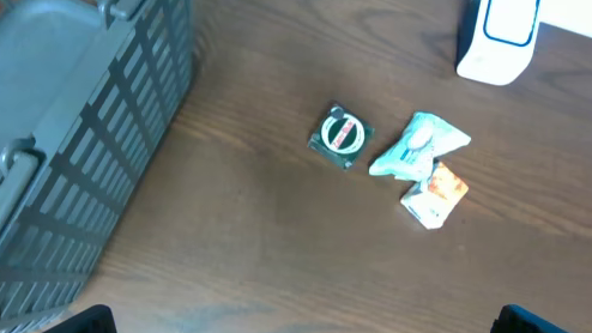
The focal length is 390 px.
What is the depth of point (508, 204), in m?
0.531
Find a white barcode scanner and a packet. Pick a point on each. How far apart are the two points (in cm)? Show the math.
White barcode scanner: pixel (499, 28), depth ≈ 51.4 cm
Packet: pixel (433, 137), depth ≈ 49.4 cm
Gap across the image ≈ 17.7 cm
Depth gap = 51.4 - 49.4 = 2.0 cm
Total distance = √(gap across the image² + depth gap²) = √(17.7² + 2.0²) = 17.8 cm
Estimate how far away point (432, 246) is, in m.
0.501
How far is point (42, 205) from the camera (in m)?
0.236
